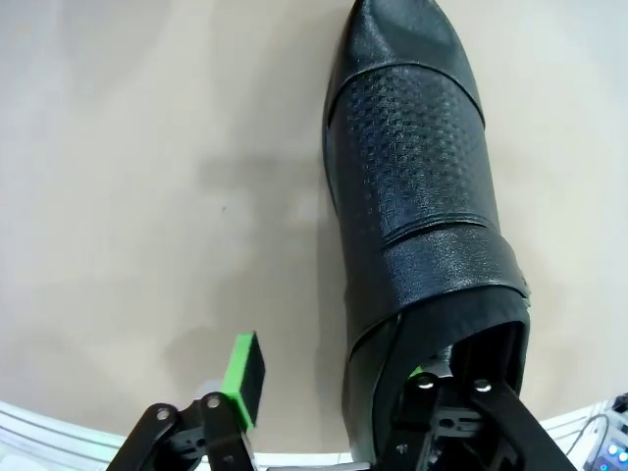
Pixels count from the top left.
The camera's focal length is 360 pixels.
Does the shoe seen at (412, 196) sit beyond the 0.3 m mark from the camera? no
i need the depth for pixel (47, 14)
No need to be exact. Answer in a sentence. Pixel (47, 14) sits 0.14 m from the camera.
For this image, determine the depth of pixel (575, 130). No need to be exact. Answer in a sentence. The camera sees pixel (575, 130) at a depth of 0.21 m.
For my depth test, please say which of pixel (336, 263) and pixel (476, 328) is the farther object. Answer in a sentence. Between pixel (336, 263) and pixel (476, 328), the greater distance from the camera belongs to pixel (336, 263).
So how far away from us is pixel (360, 154) in this picture? No need to be exact. Answer in a sentence. The camera depth at pixel (360, 154) is 0.14 m.
